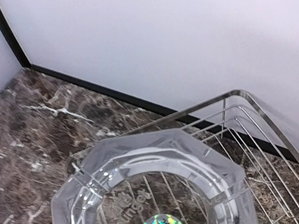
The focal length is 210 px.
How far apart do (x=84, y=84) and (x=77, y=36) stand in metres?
0.152

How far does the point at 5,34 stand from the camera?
0.601 meters

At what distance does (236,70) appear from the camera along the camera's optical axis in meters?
0.304

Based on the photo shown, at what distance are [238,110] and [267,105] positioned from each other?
0.057m

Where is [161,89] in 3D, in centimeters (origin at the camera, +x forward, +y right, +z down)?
(43.7, 2.6, -4.8)

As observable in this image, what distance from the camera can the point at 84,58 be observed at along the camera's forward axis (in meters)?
0.498

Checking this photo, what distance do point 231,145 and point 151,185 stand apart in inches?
6.74

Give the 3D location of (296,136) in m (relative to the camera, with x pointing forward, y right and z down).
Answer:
(0.322, 0.280, 0.045)

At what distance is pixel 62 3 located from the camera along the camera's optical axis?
38.1 cm

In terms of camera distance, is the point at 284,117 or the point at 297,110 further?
the point at 284,117

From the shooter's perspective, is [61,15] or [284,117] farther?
[61,15]

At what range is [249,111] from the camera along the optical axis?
345 millimetres

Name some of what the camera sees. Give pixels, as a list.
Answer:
- clear glass tumbler (159, 208)

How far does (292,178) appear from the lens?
31.2cm

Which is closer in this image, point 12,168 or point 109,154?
point 109,154

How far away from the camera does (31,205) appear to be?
350 millimetres

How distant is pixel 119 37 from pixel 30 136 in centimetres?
33.1

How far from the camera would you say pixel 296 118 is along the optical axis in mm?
298
